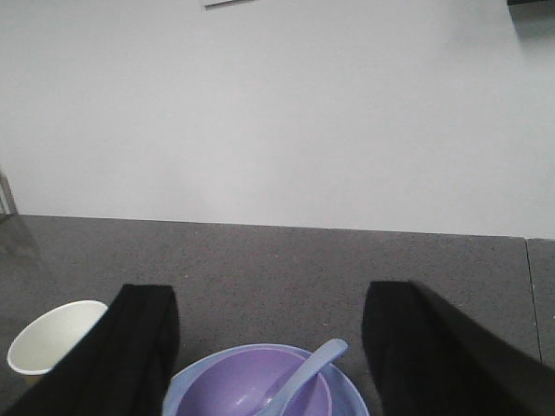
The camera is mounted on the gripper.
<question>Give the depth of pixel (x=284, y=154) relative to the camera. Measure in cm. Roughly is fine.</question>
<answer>72</answer>
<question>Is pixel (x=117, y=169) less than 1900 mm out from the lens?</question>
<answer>yes</answer>
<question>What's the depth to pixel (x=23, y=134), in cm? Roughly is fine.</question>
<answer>92</answer>
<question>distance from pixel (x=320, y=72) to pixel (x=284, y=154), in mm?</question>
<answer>142</answer>
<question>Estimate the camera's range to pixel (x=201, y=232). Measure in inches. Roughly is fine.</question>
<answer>33</answer>
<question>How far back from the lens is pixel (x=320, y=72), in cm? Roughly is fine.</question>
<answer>63</answer>
